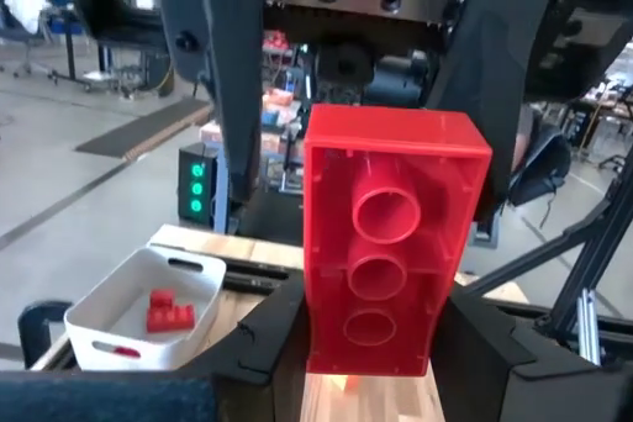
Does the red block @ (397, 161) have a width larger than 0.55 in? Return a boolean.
True
